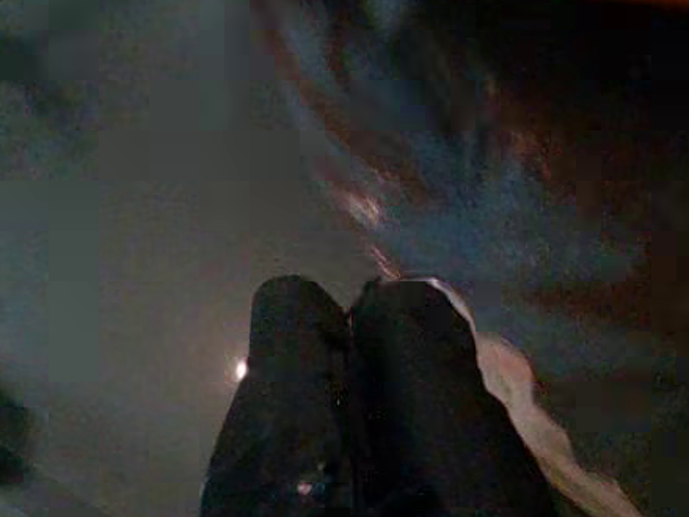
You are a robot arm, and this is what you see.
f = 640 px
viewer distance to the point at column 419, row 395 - 2.7 inches
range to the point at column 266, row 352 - 2.8 inches
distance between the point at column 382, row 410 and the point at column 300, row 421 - 0.4 inches
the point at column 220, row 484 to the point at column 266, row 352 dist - 0.6 inches
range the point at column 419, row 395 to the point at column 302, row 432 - 0.6 inches
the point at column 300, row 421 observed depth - 2.5 inches
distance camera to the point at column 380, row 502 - 2.5 inches
